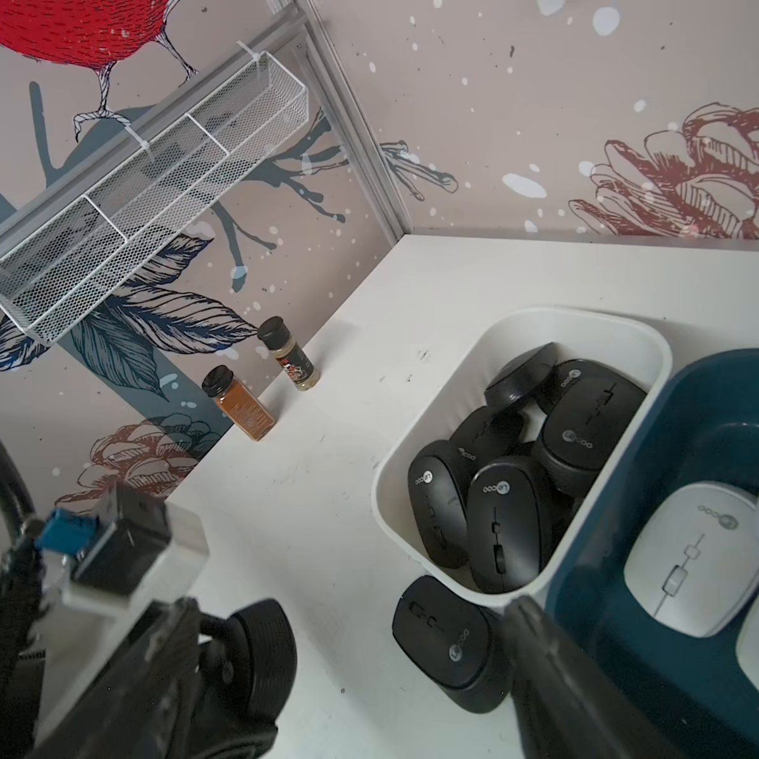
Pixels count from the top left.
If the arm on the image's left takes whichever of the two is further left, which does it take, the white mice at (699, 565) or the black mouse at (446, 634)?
The black mouse
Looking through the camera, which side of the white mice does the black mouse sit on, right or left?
Left
